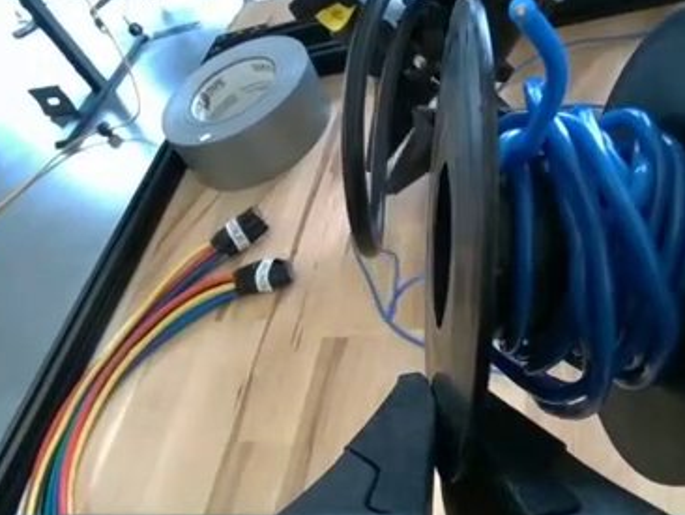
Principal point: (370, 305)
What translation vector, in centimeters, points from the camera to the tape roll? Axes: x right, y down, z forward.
[-9.7, -15.1, 47.0]
